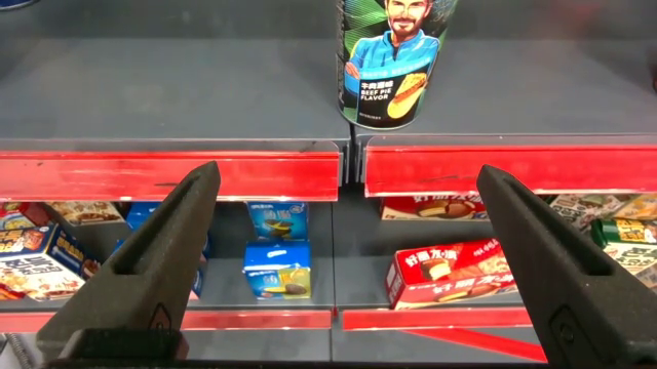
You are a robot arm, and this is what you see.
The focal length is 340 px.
depth from camera for the spot at (x=640, y=58)
Round it.
Answer: 12 inches
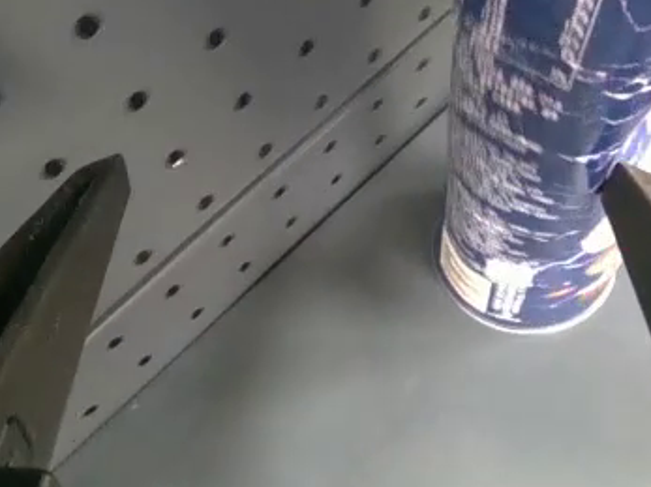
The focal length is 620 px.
depth from camera for the spot at (x=212, y=154)
Round it.
Answer: 7 inches
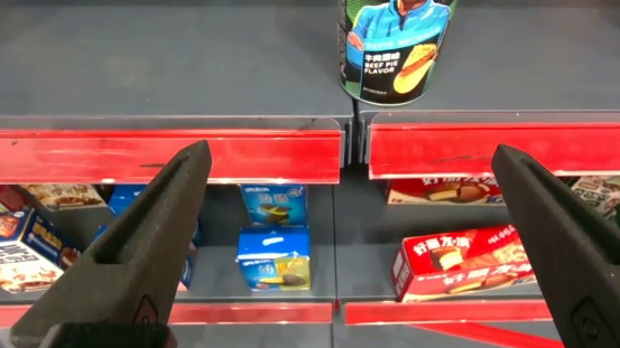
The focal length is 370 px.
depth from camera for the spot at (x=445, y=49)
Round it.
Answer: 12 inches
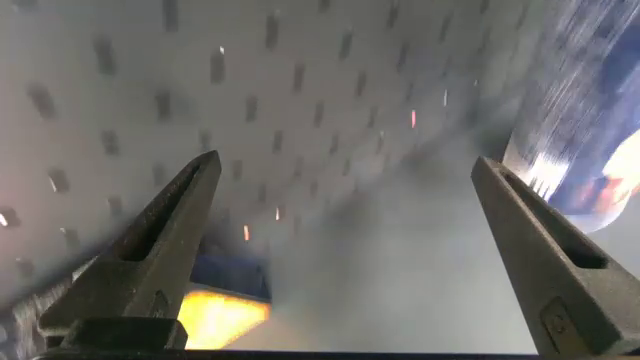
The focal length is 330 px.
depth from camera for the spot at (x=96, y=275)
Round it.
Answer: 3 inches
